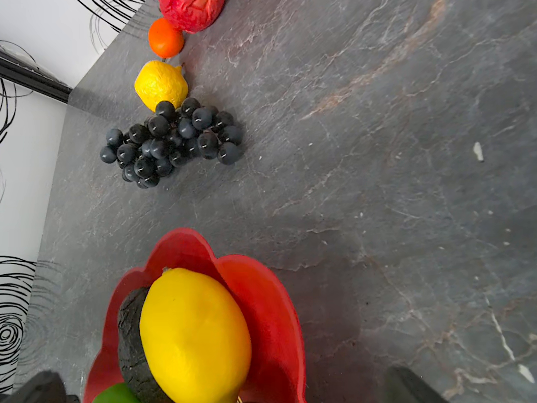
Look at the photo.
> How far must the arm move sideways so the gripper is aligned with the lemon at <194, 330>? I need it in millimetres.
18 millimeters to the left
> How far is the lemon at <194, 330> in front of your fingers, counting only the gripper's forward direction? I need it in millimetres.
About 84 millimeters
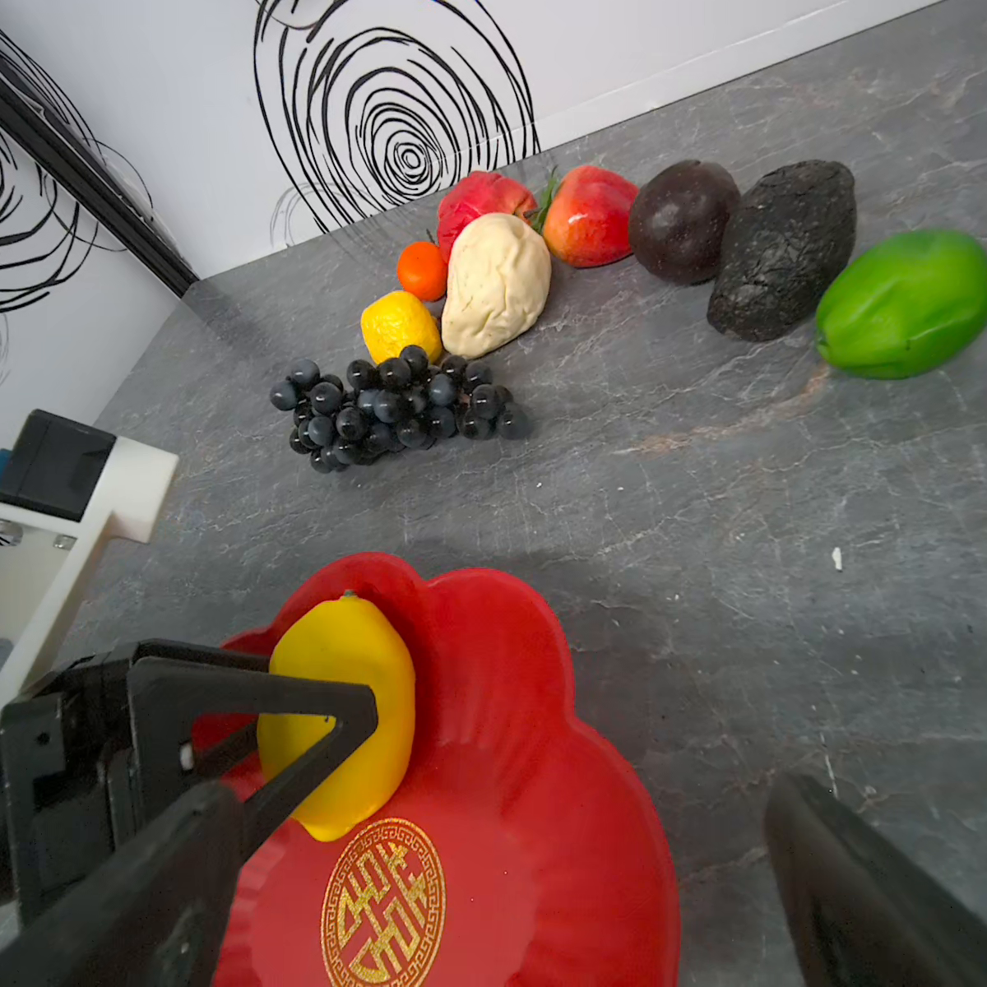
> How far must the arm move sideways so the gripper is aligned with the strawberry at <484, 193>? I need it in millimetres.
17 millimeters to the left
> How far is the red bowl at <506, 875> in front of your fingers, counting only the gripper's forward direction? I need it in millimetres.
About 64 millimeters
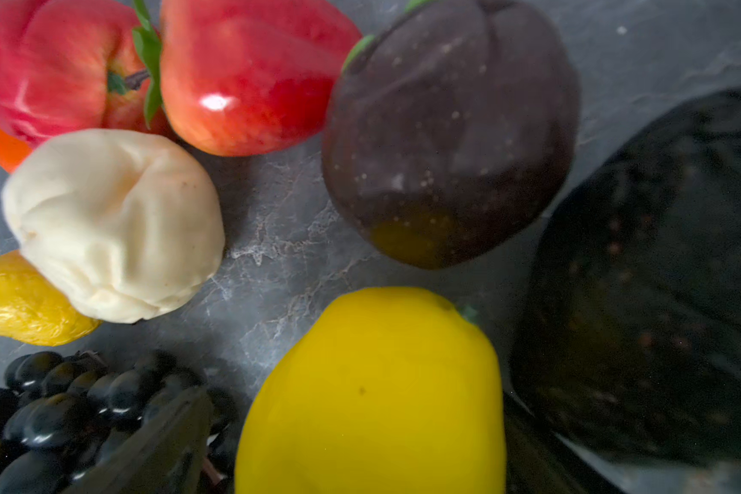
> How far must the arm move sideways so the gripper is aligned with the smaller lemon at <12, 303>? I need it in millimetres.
144 millimeters to the left
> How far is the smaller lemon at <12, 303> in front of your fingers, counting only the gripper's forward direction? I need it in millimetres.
About 36 millimeters
